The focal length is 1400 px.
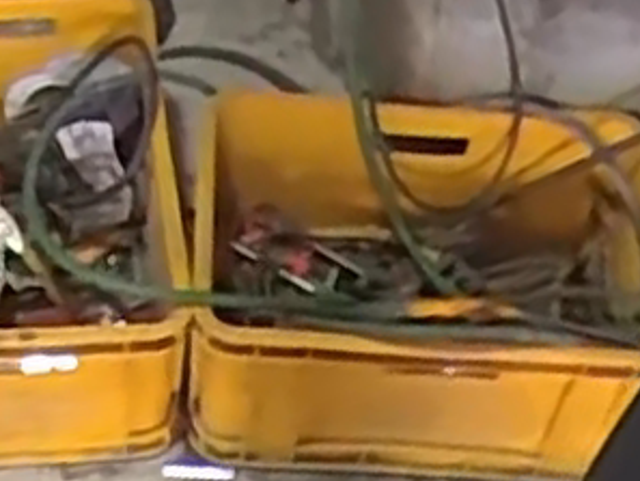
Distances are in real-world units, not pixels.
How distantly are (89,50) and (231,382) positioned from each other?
57.6cm

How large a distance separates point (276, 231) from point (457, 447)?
36.3 centimetres

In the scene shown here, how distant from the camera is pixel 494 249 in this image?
6.131ft

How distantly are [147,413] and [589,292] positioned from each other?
1.792 feet

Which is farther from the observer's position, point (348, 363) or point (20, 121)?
point (20, 121)

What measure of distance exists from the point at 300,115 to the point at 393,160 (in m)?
0.14

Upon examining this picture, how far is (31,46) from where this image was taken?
180.9cm

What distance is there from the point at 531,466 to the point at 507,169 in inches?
14.57

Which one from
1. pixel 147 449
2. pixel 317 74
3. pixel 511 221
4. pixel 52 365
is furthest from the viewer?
pixel 317 74

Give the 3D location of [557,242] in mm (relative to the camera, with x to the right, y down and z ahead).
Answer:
(314, 2, 1886)

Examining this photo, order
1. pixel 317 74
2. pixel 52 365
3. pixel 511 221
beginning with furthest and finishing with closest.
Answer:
pixel 317 74 > pixel 511 221 > pixel 52 365

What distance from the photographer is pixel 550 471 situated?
64.89 inches

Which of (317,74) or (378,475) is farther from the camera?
(317,74)

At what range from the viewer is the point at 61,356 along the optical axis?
1461 mm

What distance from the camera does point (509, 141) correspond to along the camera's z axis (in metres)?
1.75

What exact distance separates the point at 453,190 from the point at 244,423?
413 millimetres

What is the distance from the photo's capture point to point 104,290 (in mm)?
1661

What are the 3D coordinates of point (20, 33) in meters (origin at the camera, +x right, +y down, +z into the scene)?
(-0.395, -0.273, 1.811)

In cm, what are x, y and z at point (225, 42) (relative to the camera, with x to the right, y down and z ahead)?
(-14.5, -30.3, 212.2)

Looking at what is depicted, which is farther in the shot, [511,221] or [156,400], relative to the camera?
[511,221]

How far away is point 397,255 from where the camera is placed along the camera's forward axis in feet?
6.07

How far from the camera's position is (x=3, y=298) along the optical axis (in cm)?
166.5

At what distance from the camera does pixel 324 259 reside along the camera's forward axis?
179.7 centimetres
